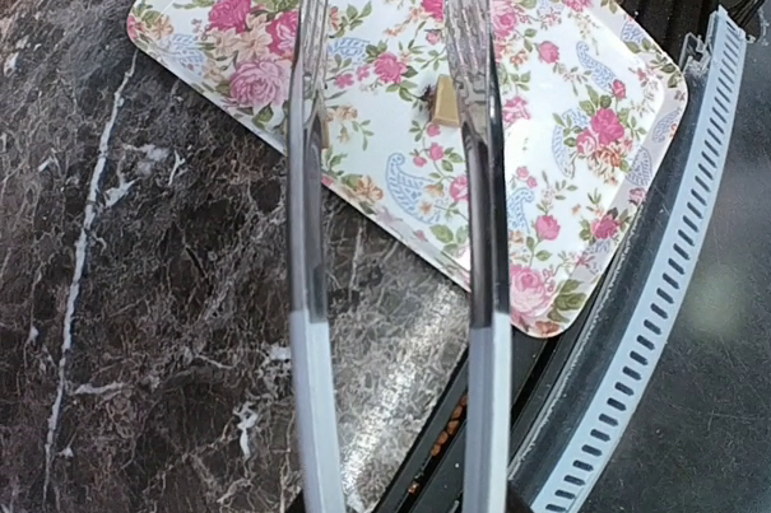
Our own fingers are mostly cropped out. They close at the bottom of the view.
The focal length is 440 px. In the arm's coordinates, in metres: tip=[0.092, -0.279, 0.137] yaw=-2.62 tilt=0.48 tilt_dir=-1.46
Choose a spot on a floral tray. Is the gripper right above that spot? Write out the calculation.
Floral tray: at (593, 96)
Spot straight below the gripper: (354, 374)
Offset right in the picture ~ 0.144 m
Offset up in the picture ~ 0.156 m
Picture right, in the arm's axes = (cos(yaw), sin(yaw)) = (cos(-2.62), sin(-2.62)) = (-0.867, -0.498)
Picture up, in the arm's axes = (-sin(yaw), cos(yaw)) = (0.498, -0.867)
Move = offset right * picture right + offset up * picture up = 0.144 * (-0.867, -0.498) + 0.156 * (0.498, -0.867) = (-0.047, -0.207) m
New position = tip + move = (0.092, -0.279) + (-0.047, -0.207) = (0.045, -0.486) m
Length of the move = sqrt((-0.047)**2 + (-0.207)**2) = 0.212 m
Lined up (within 0.02 m)? 0.212 >= 0.02, so no
